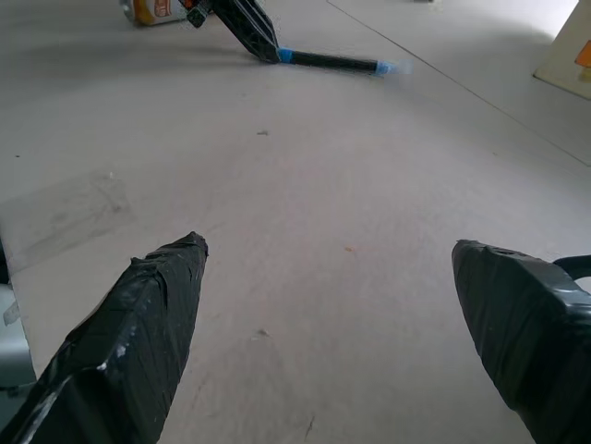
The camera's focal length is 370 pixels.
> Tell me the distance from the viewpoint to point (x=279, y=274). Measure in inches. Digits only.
8.1
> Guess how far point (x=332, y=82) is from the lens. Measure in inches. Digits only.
13.2
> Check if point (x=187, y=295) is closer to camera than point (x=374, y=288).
Yes.
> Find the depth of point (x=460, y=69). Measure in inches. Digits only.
14.5
